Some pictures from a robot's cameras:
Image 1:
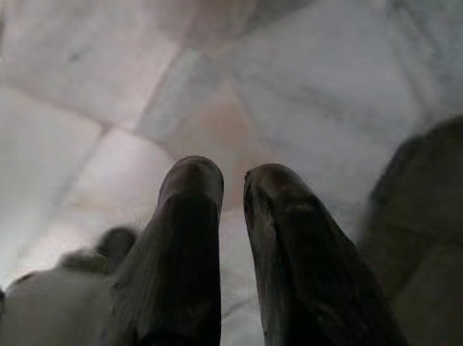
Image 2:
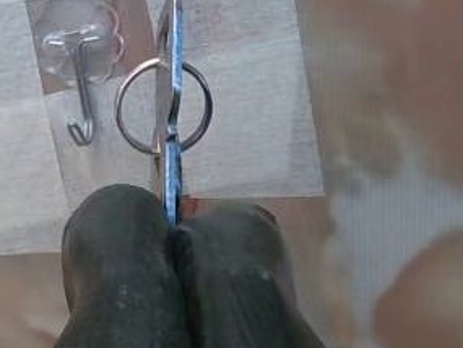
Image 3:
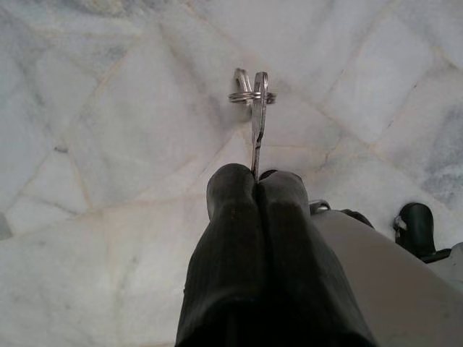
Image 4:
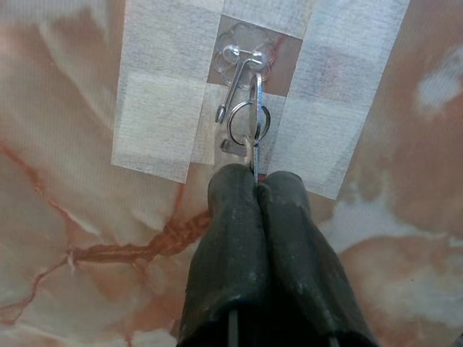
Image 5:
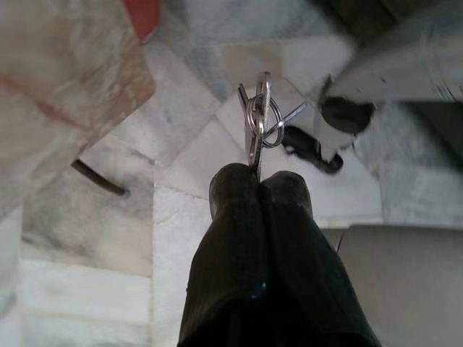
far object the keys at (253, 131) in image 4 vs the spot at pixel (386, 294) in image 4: spot at pixel (386, 294) in image 4
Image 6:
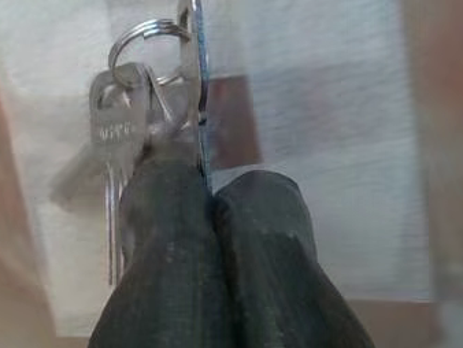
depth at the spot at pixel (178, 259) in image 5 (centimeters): 72.6
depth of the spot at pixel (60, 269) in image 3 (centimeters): 64.9
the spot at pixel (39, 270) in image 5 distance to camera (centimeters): 69.3
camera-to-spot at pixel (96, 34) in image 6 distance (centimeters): 13.0
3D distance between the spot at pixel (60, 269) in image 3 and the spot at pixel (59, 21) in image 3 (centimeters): 55.3
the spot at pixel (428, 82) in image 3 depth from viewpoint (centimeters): 62.1
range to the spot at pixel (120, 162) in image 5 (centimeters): 73.5
